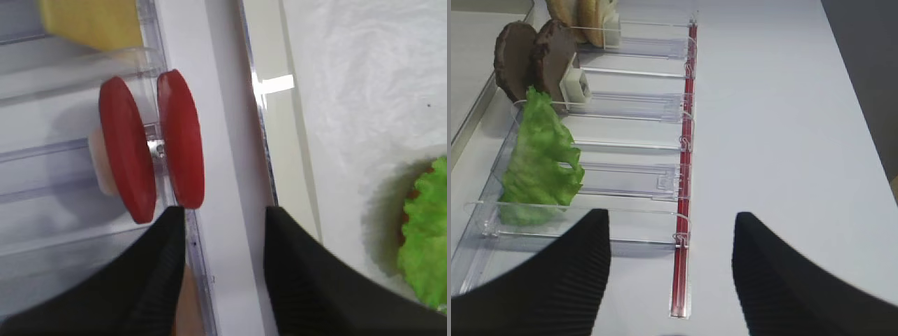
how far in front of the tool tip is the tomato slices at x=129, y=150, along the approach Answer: Approximately 6.8 centimetres.
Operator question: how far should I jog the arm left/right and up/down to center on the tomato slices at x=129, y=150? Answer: 5.1 centimetres to the left, then 0.4 centimetres up.
